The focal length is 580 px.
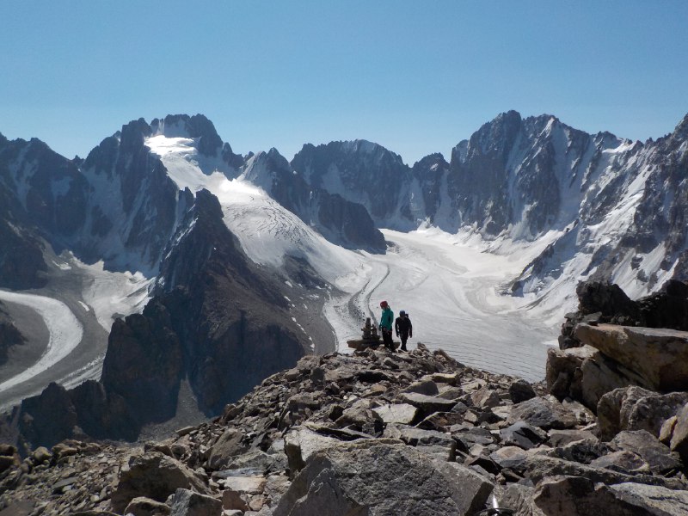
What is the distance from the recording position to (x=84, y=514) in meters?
7.36

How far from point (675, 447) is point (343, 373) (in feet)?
35.0

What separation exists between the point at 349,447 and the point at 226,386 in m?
77.7

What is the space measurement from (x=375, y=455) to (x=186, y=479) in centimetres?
457

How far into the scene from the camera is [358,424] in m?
9.91

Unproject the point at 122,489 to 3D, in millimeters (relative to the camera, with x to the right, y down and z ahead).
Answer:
(-3415, 3574, 8891)

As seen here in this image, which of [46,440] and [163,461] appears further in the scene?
[46,440]

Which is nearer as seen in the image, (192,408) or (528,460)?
(528,460)

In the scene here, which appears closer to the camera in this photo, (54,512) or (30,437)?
(54,512)

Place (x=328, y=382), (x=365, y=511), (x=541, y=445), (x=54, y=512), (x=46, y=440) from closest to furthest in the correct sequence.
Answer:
(x=365, y=511)
(x=541, y=445)
(x=54, y=512)
(x=328, y=382)
(x=46, y=440)

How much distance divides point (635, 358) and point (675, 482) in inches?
158

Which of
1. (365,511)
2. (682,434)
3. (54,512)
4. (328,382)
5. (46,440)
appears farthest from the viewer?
(46,440)

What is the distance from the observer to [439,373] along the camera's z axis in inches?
633

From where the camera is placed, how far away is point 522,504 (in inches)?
206

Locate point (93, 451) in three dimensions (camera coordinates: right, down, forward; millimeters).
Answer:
(-7752, 5970, 17828)

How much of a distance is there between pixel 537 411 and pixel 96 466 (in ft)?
35.0

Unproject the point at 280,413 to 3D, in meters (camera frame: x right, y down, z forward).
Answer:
(-1.51, 3.70, 13.73)

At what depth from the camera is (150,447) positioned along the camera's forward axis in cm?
1232

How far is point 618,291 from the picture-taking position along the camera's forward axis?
827 inches

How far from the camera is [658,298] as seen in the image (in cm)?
1559

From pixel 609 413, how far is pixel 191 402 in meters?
74.4

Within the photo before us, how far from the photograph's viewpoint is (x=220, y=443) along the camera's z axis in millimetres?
12305

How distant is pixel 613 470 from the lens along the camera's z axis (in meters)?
5.69
